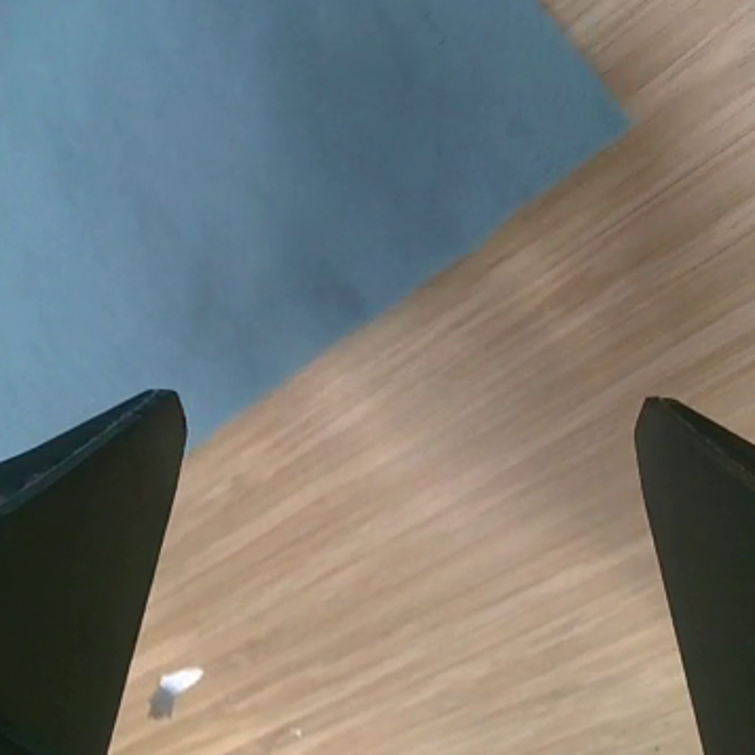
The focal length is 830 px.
**Question:** If this photo were rotated 360 degrees, which side would the grey-blue cloth at (x=123, y=100) be on, right or left?
**Answer:** Left.

**Question:** If the grey-blue cloth at (x=123, y=100) were pushed to the right in the image, would it end up nearer the photo's centre?
**Answer:** Yes.

